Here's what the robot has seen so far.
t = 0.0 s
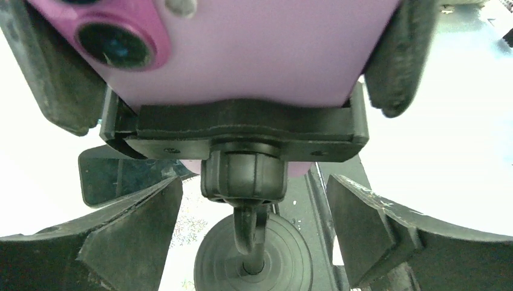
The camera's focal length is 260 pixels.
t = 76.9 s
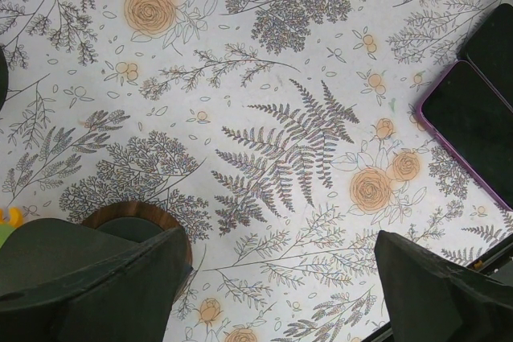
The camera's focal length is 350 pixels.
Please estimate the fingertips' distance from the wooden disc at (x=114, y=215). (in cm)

17.5 cm

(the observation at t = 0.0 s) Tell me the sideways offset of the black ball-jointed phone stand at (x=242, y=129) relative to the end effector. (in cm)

0.2 cm left

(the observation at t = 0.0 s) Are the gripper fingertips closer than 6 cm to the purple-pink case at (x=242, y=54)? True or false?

False

